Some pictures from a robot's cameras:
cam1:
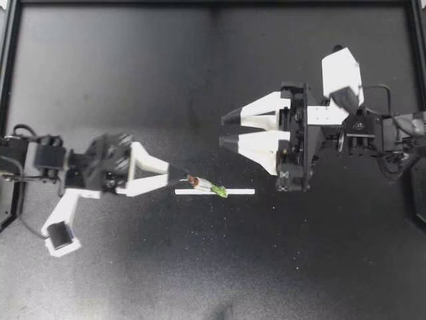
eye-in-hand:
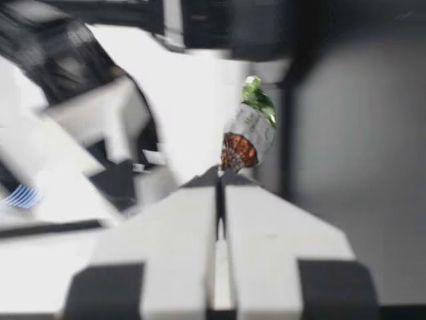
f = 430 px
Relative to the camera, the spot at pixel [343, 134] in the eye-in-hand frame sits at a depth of 51.0 centimeters.
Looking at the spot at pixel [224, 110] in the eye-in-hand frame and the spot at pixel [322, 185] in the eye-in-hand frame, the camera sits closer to the spot at pixel [322, 185] in the eye-in-hand frame.
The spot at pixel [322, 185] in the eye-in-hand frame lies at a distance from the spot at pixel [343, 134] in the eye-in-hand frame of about 10.7 centimeters.
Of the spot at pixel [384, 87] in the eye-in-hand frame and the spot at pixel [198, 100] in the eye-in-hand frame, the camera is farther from the spot at pixel [198, 100] in the eye-in-hand frame.
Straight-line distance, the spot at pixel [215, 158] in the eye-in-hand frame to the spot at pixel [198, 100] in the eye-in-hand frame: 14.4 centimeters.
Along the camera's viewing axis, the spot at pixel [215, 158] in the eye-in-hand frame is 101.1 centimeters out.
